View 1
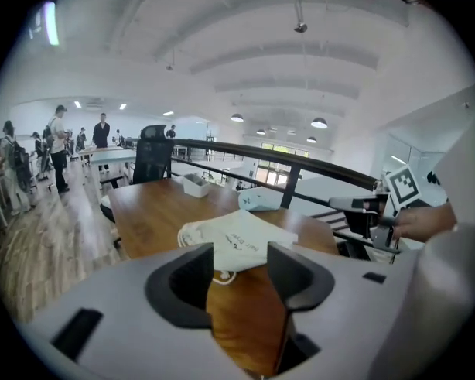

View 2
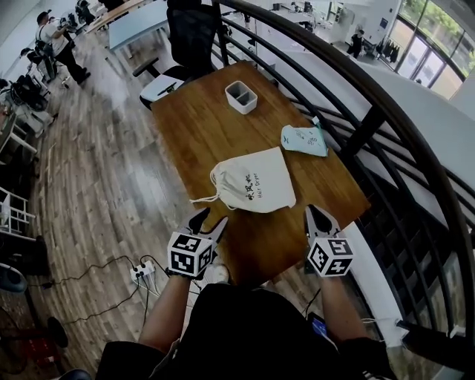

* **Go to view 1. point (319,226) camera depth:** 0.452 m
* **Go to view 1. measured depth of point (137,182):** 1.018 m
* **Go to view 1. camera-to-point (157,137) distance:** 0.953 m
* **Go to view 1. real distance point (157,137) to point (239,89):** 4.491 m
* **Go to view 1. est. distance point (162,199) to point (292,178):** 0.711 m
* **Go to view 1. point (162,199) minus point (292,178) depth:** -0.199 m
